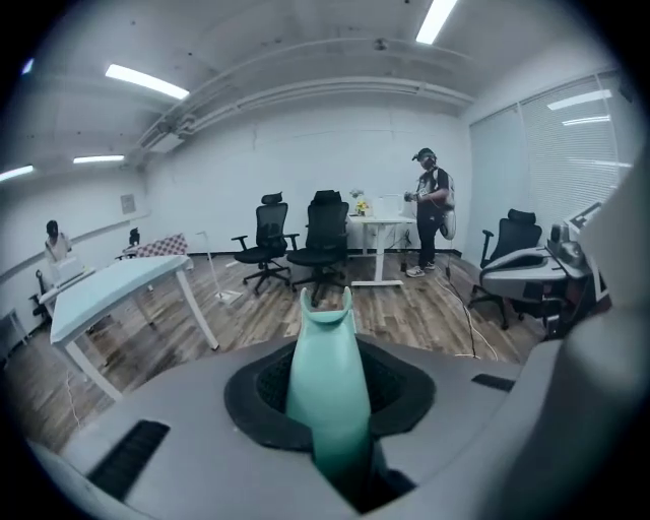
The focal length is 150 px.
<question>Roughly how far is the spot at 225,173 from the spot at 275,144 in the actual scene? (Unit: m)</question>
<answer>Around 1.195 m.</answer>
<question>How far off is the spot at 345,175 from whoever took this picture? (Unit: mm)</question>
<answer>I'd estimate 2356 mm.</answer>
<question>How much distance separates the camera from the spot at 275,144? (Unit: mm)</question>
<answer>Looks like 2292 mm.</answer>
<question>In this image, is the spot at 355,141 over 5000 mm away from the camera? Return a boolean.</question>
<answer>False</answer>
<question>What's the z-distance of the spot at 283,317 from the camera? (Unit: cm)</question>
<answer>It's about 130.9 cm away.</answer>
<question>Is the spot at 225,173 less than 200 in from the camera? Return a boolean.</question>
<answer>True</answer>
